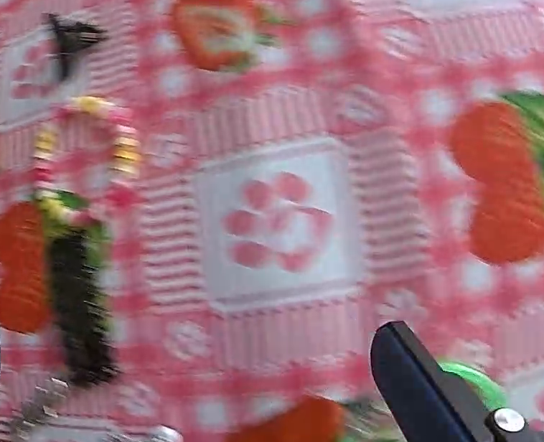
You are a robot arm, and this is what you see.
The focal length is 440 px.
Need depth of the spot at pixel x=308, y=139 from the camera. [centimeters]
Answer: The camera is separated from the spot at pixel x=308, y=139 by 20.1 centimeters.
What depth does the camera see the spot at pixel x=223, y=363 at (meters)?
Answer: Looking through the camera, the spot at pixel x=223, y=363 is about 0.193 meters away.
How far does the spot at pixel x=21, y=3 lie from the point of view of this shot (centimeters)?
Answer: Relative to the camera, the spot at pixel x=21, y=3 sits at a depth of 24.8 centimeters.
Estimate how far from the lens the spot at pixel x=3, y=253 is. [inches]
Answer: In this image, the depth of the spot at pixel x=3, y=253 is roughly 8.7 inches.
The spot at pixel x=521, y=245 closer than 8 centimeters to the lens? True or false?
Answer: false
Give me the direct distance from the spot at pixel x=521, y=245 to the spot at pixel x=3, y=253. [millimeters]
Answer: The direct distance between the spot at pixel x=521, y=245 and the spot at pixel x=3, y=253 works out to 272 millimeters.
